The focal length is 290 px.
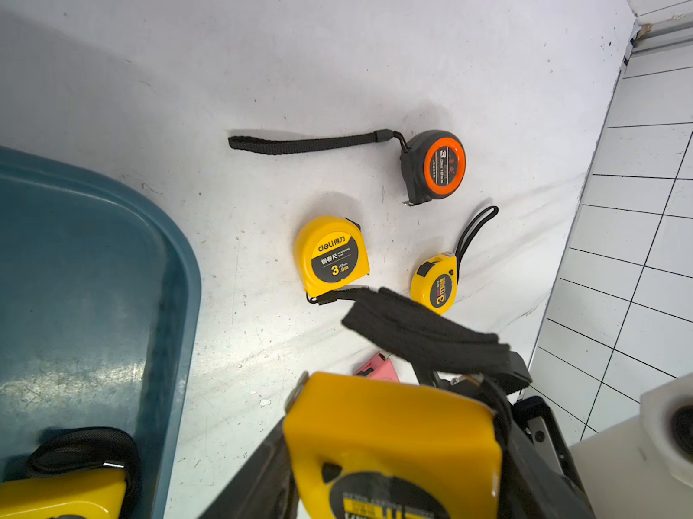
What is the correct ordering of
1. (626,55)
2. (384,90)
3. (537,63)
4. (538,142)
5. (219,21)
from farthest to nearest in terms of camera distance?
(626,55)
(538,142)
(537,63)
(384,90)
(219,21)

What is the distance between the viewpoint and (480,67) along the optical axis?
279 millimetres

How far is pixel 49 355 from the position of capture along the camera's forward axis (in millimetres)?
190

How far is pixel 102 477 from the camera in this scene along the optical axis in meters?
0.201

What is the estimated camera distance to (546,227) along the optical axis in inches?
16.82

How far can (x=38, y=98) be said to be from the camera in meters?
0.162

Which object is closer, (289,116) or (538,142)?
(289,116)

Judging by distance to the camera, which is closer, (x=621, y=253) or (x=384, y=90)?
(x=384, y=90)

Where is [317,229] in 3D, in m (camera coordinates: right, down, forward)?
(-0.019, -0.020, 0.218)

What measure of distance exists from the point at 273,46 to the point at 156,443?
251 mm

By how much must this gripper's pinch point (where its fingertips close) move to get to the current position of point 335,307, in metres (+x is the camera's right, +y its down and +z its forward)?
(-0.021, -0.008, 0.180)

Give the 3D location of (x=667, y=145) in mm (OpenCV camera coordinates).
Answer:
(507, -171, 396)

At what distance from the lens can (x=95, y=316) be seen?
0.195 m

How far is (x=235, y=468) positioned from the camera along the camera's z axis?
0.271 metres

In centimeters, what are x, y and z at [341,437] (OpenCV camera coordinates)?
(-0.1, 4.2, 7.4)

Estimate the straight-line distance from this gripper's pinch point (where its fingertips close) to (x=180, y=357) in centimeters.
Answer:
11.5

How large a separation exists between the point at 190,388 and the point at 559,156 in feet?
1.676

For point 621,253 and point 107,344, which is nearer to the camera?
point 107,344

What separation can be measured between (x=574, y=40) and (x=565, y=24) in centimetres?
3.2

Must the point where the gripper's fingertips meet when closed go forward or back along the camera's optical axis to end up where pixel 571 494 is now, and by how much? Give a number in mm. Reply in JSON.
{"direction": "back", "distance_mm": 35}

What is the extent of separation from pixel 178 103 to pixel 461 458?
0.705ft

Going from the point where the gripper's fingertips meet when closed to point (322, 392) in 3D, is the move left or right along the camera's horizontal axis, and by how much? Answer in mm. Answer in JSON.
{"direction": "left", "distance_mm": 19}

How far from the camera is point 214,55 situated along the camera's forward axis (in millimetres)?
186

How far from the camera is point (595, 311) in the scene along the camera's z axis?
46.8 centimetres

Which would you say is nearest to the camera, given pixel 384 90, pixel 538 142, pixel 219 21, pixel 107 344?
pixel 219 21

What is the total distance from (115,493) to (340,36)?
319 mm

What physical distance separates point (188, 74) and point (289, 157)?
0.070 meters
